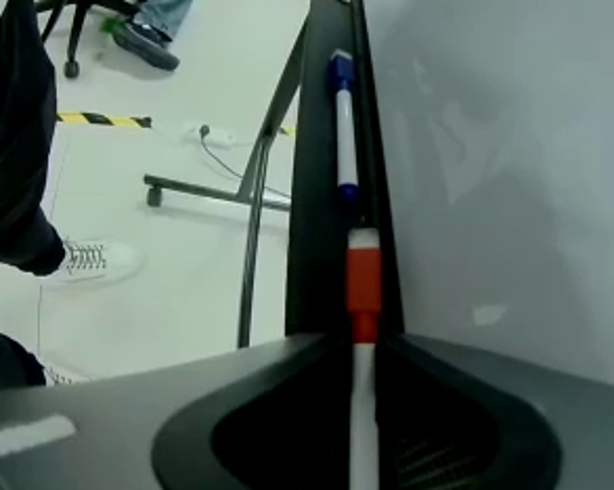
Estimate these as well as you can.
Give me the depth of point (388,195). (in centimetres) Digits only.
14.7

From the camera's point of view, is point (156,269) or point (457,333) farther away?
point (156,269)

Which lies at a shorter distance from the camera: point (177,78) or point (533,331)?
point (533,331)

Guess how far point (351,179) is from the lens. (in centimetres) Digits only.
15.1

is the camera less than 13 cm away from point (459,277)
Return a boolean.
True

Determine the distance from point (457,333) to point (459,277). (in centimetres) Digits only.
1.8

